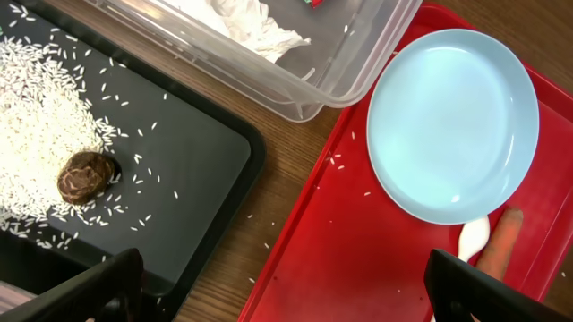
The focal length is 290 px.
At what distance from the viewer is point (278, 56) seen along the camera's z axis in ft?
0.79

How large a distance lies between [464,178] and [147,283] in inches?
12.77

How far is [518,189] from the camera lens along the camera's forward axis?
31.5 centimetres

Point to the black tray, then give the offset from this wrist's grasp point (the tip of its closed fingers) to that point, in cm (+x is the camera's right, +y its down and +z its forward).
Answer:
[192,156], offset (-8.1, -3.9, 16.0)

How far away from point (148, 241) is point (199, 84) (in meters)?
0.14

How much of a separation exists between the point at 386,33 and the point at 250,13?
0.393 feet

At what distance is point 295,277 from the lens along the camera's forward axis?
27.9cm

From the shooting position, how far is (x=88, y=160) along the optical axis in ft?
0.72

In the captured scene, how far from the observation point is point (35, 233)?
23.8 cm

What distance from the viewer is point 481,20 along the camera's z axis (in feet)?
0.96

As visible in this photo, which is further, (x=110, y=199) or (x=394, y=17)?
(x=110, y=199)

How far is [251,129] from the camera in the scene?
25.8 centimetres

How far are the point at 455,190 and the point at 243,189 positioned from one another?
0.712ft

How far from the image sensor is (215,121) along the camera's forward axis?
25.6 centimetres

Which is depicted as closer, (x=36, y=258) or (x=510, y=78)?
(x=36, y=258)

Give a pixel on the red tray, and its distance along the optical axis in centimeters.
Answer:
[358,260], 28.9 centimeters

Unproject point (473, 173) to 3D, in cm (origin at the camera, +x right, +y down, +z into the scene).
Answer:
(19.5, 1.2, 30.1)

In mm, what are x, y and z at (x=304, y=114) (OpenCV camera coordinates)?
(17, -44, 268)

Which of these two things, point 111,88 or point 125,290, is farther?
point 111,88
